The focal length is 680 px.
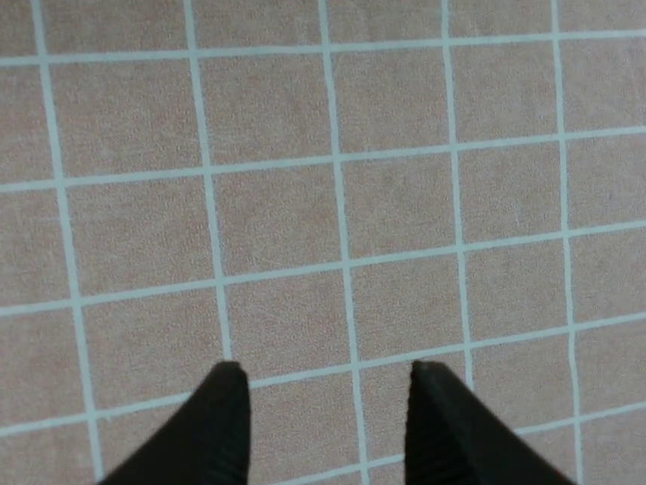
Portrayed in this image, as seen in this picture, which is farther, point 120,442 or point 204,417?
point 120,442

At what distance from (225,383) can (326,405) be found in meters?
0.172

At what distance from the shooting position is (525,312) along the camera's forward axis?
0.293 meters

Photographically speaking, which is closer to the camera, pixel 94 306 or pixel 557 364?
pixel 94 306

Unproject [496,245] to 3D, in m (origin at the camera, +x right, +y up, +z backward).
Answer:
(0.072, -0.001, -0.286)

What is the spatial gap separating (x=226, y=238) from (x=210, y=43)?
0.229ft

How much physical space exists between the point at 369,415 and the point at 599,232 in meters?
0.128

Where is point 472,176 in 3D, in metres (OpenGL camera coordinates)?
(0.061, 0.027, -0.280)

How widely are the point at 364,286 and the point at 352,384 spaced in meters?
0.040

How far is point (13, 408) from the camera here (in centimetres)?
23.3

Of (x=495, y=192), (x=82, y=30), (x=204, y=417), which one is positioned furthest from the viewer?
(x=495, y=192)

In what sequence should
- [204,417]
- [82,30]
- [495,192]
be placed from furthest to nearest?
[495,192] → [82,30] → [204,417]

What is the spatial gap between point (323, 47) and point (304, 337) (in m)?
0.110

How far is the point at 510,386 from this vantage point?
0.294m

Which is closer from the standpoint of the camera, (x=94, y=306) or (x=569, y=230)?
(x=94, y=306)

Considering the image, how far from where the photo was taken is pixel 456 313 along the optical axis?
0.283 metres

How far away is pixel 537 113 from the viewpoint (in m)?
0.287

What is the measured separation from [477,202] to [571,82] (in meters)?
0.066

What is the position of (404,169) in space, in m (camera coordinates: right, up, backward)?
(0.032, 0.029, -0.270)

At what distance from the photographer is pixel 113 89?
0.770 feet

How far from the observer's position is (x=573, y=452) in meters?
0.307

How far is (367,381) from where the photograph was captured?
273mm

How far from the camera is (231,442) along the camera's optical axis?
104 mm
